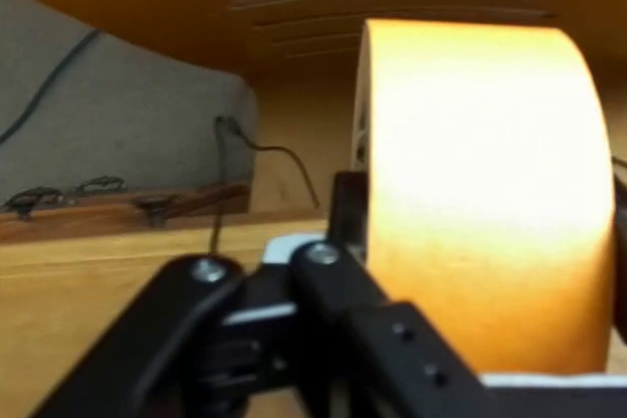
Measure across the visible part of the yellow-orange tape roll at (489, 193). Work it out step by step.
Real size ≈ 4.8 cm
Opposite edges: (368, 196), (613, 196)
Apparent size = 613 - 368 = 245 px
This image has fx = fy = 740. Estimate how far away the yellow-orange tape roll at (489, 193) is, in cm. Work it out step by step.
Distance = focal length × real size / apparent size = 740 × 4.8 / 245 = 14.5 cm
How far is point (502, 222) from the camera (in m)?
0.14
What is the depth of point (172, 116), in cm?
114.6
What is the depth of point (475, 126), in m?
0.15
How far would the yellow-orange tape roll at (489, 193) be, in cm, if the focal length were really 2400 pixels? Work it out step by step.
Distance = focal length × real size / apparent size = 2400 × 4.8 / 245 = 47.0 cm
